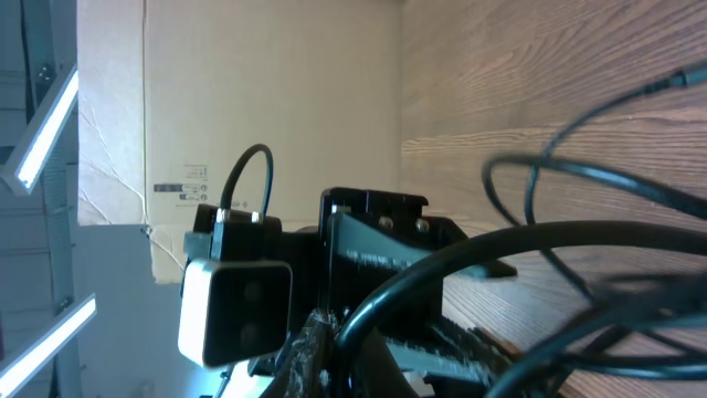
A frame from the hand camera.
the small white label at pixel x=180, y=185 z distance from camera: 93.2 cm
Euclidean the cardboard wall at pixel x=276, y=100–the small white label at pixel x=180, y=185: 33.8 cm
point-to-point distance pixel x=316, y=71–pixel x=234, y=265: 92.8 cm
true distance pixel x=417, y=364 to pixel x=31, y=354: 376.4 cm
